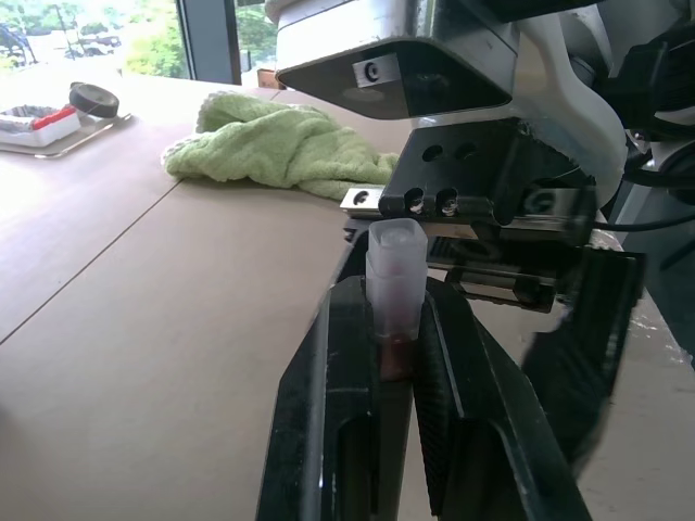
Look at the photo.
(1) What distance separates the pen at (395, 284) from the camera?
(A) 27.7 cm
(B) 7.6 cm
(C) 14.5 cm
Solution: (B)
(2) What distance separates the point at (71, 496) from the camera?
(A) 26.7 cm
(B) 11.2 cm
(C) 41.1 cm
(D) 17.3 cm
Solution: (D)
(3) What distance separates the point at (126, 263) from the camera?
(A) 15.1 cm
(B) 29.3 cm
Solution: (B)
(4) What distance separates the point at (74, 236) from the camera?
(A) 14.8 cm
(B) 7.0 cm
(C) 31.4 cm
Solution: (C)
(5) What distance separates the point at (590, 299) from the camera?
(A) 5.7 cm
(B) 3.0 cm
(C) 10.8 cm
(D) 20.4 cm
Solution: (C)
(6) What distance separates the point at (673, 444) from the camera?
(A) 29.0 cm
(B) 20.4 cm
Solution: (B)
